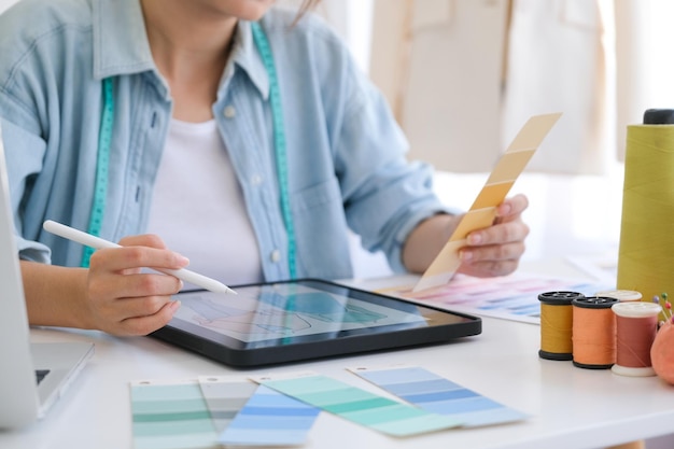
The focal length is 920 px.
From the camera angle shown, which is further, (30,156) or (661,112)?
(30,156)

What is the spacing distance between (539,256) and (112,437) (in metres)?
1.96

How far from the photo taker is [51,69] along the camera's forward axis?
3.97 ft

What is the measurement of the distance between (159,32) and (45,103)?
22 centimetres

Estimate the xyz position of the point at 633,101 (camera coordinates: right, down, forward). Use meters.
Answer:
(0.63, -0.26, 1.95)

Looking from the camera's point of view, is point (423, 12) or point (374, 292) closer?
point (374, 292)

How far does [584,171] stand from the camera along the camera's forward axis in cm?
213

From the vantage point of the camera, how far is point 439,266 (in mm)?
1104

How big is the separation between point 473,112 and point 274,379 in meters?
1.59

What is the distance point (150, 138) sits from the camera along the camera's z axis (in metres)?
1.28

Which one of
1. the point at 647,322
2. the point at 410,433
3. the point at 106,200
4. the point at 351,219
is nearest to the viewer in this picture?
the point at 410,433

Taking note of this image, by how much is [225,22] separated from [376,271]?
1264mm

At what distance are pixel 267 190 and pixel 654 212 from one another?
65 centimetres

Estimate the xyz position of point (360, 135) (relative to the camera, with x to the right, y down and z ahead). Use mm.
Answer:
(37, -141, 1456)

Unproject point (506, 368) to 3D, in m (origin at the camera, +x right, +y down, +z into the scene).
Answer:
(0.15, 0.13, 0.80)

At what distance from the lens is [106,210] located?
1251 millimetres

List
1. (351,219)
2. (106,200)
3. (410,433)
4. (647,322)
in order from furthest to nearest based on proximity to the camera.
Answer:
(351,219)
(106,200)
(647,322)
(410,433)

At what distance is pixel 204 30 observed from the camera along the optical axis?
1351mm

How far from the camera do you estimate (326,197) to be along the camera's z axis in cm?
143

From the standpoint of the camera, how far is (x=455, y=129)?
7.49 ft

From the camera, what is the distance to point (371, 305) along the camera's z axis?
3.25 ft

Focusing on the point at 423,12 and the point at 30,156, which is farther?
the point at 423,12

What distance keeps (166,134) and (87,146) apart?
11 cm
